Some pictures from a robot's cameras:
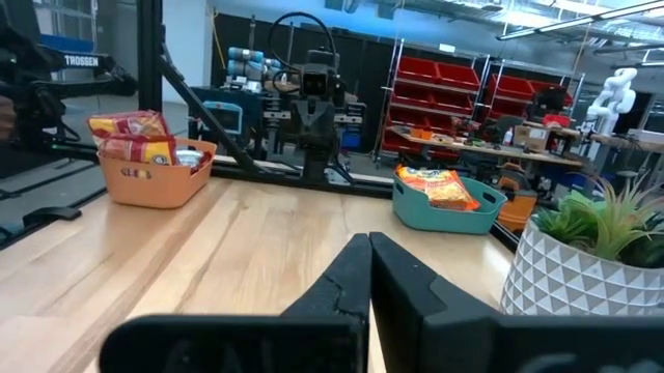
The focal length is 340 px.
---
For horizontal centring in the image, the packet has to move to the right.
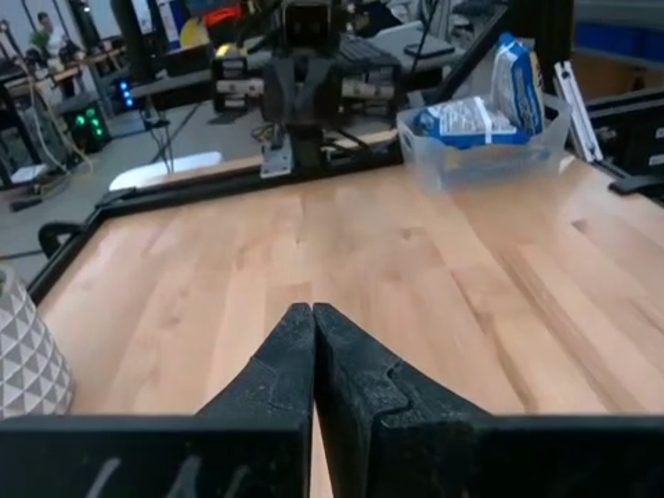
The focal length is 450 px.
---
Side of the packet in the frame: right.
